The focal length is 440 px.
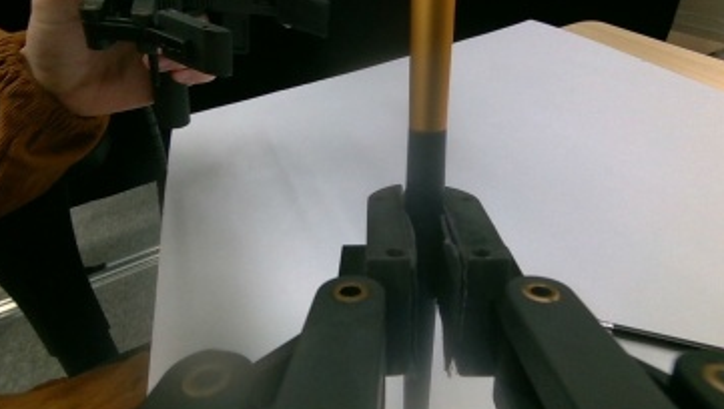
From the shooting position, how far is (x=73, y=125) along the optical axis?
1.074 ft

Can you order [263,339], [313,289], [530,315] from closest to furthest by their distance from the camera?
[530,315] < [263,339] < [313,289]

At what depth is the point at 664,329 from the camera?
21.8 centimetres

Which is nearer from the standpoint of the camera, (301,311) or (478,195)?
(301,311)

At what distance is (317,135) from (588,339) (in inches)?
15.73

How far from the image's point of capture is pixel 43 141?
325 millimetres

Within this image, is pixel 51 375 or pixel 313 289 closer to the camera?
pixel 313 289

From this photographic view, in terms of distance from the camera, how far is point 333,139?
427mm

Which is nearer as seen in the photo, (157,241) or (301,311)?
(301,311)

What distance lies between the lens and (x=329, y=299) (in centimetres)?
6.9

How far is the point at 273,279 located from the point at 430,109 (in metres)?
0.234

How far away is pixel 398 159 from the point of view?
1.251 ft

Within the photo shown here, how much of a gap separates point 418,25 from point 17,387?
1.390m

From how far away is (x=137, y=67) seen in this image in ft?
1.052

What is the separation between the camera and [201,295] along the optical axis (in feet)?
0.971

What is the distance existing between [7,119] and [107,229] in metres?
1.359

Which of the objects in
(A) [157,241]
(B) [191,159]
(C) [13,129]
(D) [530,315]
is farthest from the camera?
(A) [157,241]

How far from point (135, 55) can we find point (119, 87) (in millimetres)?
27

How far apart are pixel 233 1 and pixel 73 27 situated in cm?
10.1

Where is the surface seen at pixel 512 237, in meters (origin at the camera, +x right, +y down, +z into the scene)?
(0.100, 0.022, 0.287)

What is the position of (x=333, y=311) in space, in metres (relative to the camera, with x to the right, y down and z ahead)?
(-0.004, 0.016, 0.066)

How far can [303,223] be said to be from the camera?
336 millimetres

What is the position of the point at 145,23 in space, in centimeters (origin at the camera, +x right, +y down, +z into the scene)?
(-10.5, -8.8, 21.3)
